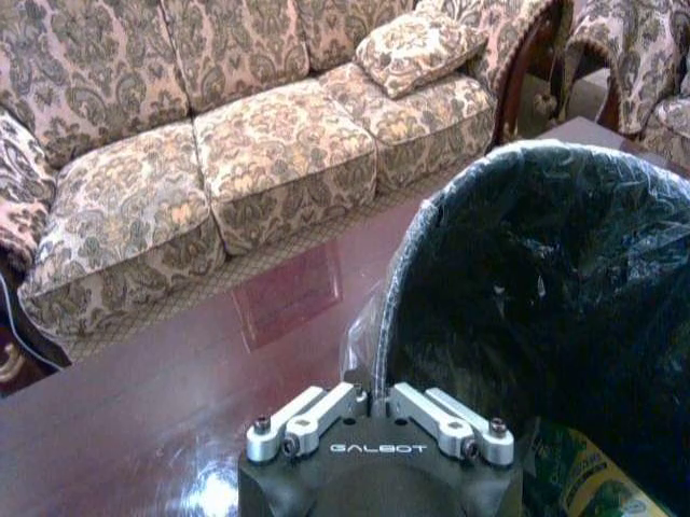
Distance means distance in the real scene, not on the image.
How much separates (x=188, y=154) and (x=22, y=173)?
0.509 metres

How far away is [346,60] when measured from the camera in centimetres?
161.4

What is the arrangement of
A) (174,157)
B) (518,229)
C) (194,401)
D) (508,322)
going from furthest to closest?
(174,157) > (194,401) > (508,322) > (518,229)

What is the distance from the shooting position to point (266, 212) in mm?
1117

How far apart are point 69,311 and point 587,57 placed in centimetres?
183.3

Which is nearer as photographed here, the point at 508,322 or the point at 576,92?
the point at 508,322

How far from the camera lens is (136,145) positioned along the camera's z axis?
1305 mm

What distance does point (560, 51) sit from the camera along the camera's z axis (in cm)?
135.6

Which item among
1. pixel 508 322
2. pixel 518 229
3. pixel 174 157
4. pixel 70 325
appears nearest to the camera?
pixel 518 229

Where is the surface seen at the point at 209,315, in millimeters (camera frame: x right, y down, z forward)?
(-288, 84, 716)

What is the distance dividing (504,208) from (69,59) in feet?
5.138

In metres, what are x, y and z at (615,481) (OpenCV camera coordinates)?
(0.173, 0.109, 0.227)

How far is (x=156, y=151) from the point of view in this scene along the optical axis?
1.271m

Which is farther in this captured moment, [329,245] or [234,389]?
[329,245]

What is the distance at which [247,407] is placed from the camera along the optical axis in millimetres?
583

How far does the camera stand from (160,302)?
1097 millimetres

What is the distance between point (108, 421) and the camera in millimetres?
593

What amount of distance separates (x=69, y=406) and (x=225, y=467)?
0.328 metres

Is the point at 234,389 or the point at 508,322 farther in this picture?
the point at 234,389

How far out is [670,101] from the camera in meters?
1.167

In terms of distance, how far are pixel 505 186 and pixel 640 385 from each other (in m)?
0.153

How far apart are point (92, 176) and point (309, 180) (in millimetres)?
770

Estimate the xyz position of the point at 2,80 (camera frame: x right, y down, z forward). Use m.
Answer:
(-1.179, -0.457, 1.186)
